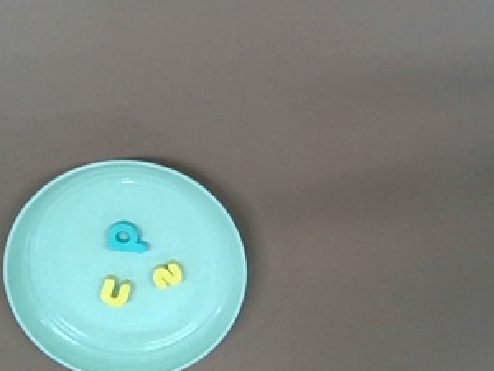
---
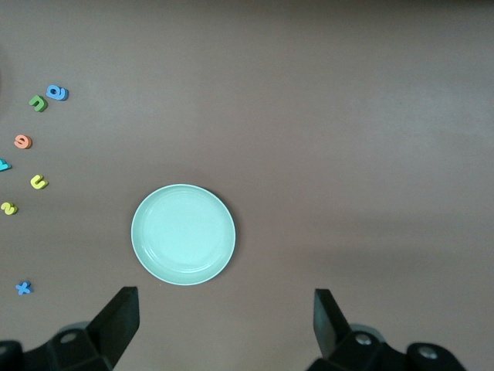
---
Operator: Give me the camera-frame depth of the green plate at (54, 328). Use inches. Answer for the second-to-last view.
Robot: 21.6
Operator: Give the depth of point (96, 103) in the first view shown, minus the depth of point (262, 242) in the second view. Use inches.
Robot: -3.4
